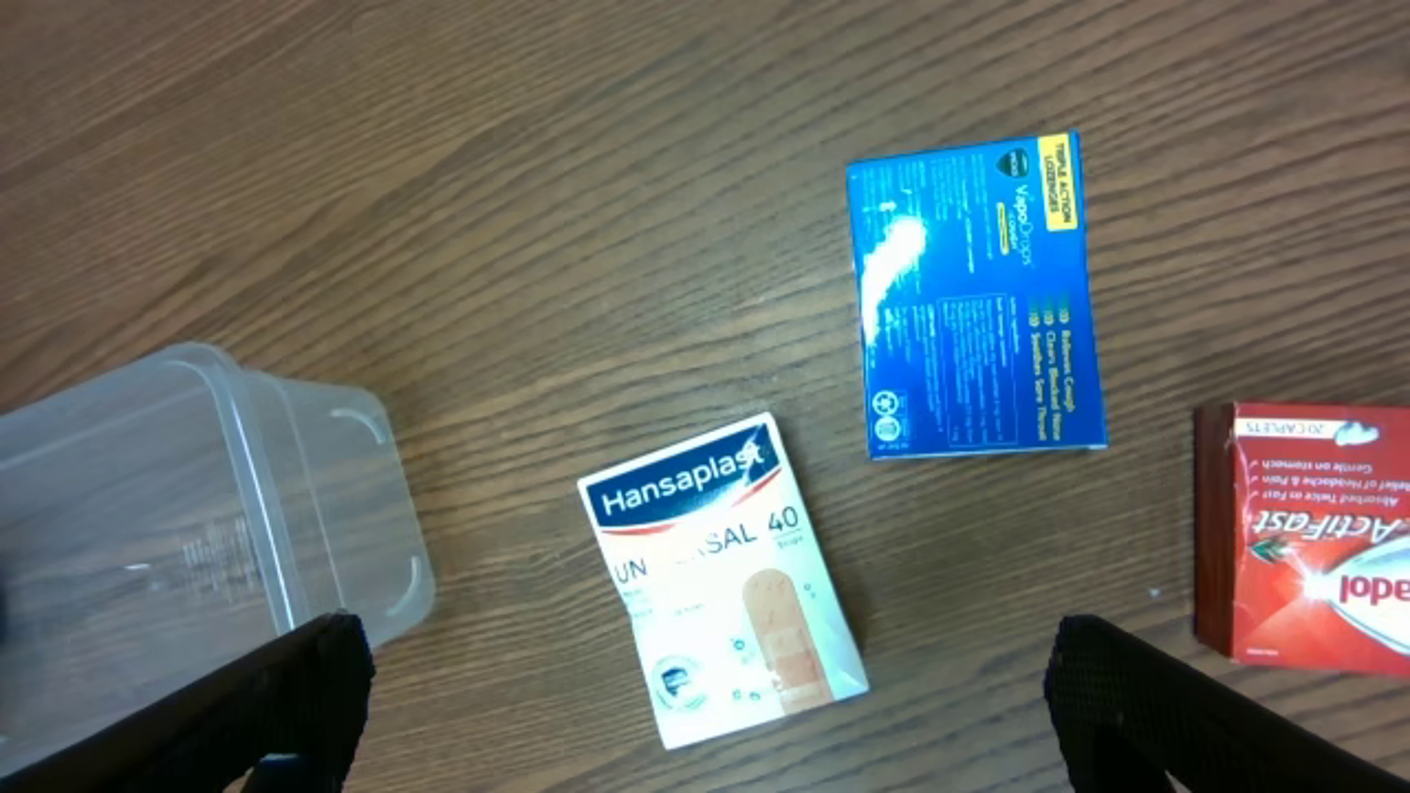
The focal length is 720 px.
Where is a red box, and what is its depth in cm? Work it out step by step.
Pixel: (1300, 463)
Edges: (1303, 406), (1303, 666)
Apparent size = 666 − 406 = 260 px
Real size ≈ 8.5 cm
Depth = focal length × real size ÷ apparent size = 720 × 8.5 ÷ 260 = 23.5 cm
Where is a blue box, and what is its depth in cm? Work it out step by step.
Pixel: (981, 375)
Edges: (961, 147), (989, 452)
Apparent size = √((989 − 961)² + (452 − 147)²) = 306 px
Real size ≈ 11.1 cm
Depth = focal length × real size ÷ apparent size = 720 × 11.1 ÷ 306 = 26.1 cm
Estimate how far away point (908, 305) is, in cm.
26.2
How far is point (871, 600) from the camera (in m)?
0.288
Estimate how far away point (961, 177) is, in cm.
25.9
